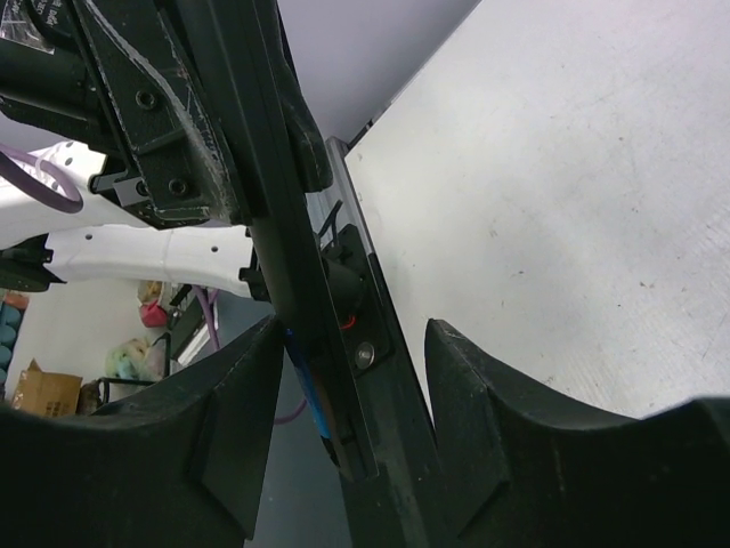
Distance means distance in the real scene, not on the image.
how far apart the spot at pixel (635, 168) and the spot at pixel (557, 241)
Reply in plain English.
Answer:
The estimated distance from the spot at pixel (557, 241) to the spot at pixel (635, 168) is 8.0 cm.
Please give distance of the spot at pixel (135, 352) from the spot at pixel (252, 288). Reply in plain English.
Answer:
Measured point to point, the spot at pixel (135, 352) and the spot at pixel (252, 288) are 211.7 cm apart.
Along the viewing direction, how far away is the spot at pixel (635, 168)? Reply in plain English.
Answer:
The range from the camera to the spot at pixel (635, 168) is 34.8 cm.
